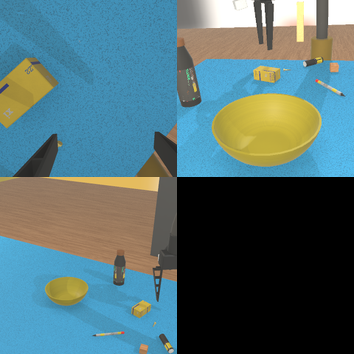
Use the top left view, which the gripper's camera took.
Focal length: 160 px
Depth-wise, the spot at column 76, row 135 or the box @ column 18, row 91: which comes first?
box @ column 18, row 91

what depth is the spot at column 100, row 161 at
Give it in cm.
19.9

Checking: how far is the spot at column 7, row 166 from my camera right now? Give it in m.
0.200

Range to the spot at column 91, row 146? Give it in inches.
7.7

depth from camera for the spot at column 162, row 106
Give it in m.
0.185

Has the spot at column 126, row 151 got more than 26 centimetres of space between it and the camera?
No.

